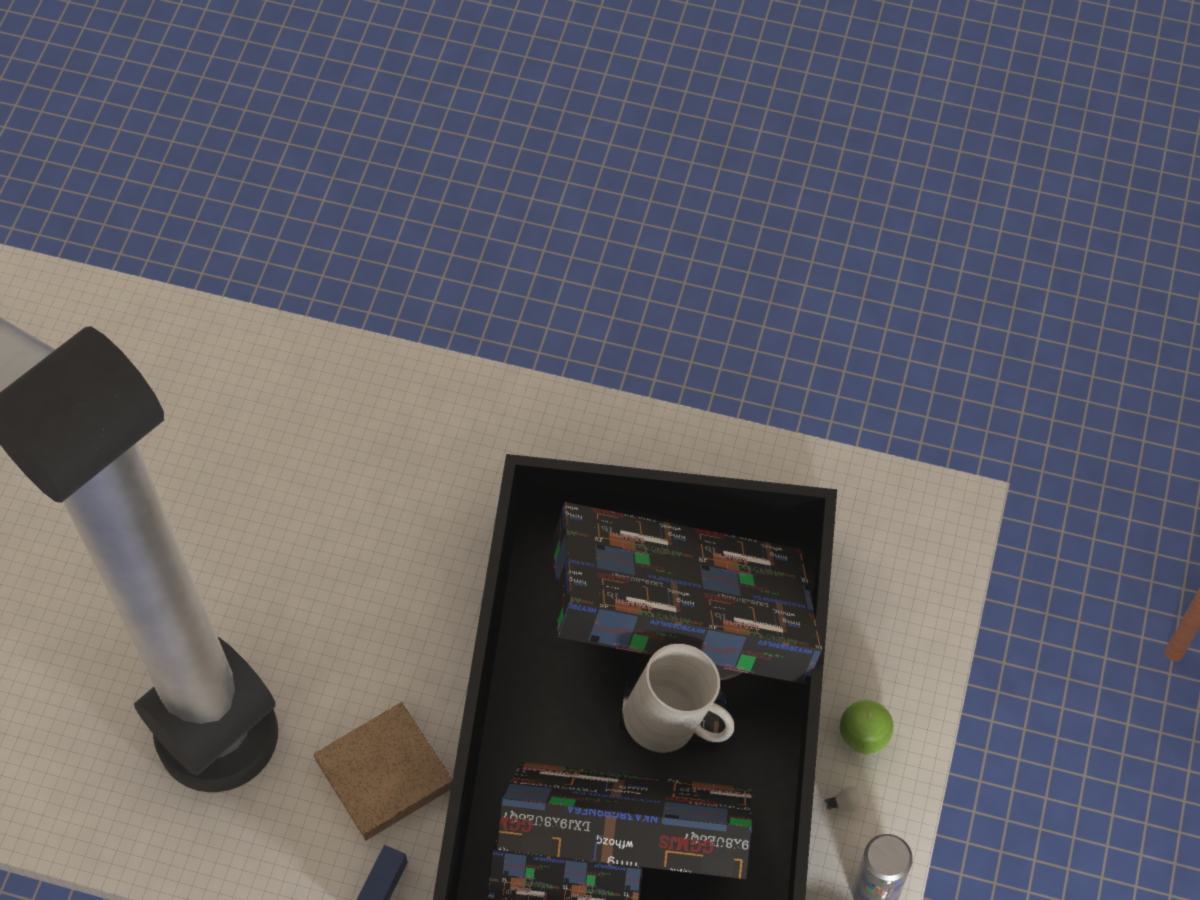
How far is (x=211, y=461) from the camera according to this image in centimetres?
273.1

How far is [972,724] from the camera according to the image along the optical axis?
3213mm

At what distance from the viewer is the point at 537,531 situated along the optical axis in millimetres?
2678

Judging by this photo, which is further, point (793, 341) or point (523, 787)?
point (793, 341)

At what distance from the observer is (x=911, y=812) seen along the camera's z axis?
250.2cm

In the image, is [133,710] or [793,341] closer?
[133,710]

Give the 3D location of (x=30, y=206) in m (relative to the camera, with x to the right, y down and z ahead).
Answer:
(-0.972, -0.415, 3.676)

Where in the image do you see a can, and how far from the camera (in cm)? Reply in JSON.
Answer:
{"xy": [883, 869], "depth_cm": 233.1}

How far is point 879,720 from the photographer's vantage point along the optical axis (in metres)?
2.498

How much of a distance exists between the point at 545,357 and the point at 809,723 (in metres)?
1.235

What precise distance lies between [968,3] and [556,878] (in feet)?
6.939

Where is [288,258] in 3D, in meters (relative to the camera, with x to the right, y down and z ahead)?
(-0.524, -0.322, 3.623)

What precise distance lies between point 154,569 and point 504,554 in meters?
0.567

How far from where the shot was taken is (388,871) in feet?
7.996

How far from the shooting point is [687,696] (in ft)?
8.167

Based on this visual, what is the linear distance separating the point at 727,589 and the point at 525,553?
0.971 ft

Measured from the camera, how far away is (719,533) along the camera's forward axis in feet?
8.480

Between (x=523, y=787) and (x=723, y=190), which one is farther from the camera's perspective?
(x=723, y=190)
